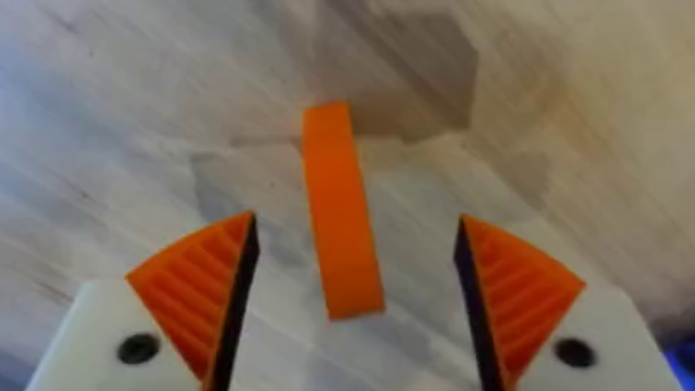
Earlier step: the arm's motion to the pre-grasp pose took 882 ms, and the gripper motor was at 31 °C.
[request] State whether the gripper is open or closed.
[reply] The gripper is open, with its two fingers apart.
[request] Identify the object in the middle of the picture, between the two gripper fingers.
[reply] It is a plain orange rectangular block or strip.
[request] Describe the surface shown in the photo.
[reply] It is a light-coloured wooden surface with visible grain and shadows falling across it.
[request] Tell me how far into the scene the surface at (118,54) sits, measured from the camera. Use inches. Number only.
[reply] 8.3
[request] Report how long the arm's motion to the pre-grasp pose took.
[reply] 882 ms
